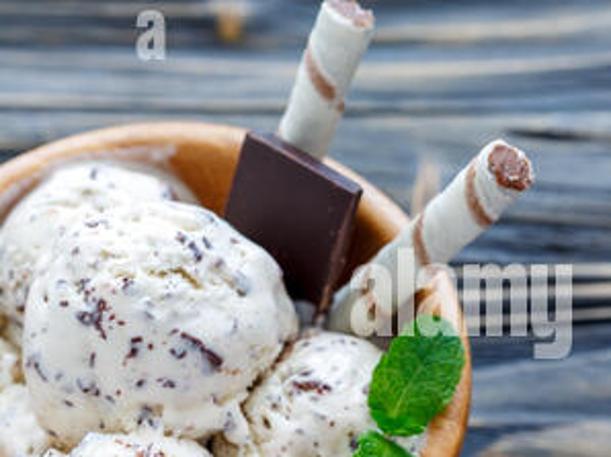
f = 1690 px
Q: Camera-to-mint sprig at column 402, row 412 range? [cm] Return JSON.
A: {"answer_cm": 31.5}
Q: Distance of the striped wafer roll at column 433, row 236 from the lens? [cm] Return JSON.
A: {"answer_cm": 32.0}
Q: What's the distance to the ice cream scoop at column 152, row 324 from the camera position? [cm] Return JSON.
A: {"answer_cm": 30.6}
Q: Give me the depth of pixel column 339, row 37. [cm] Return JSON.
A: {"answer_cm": 31.9}
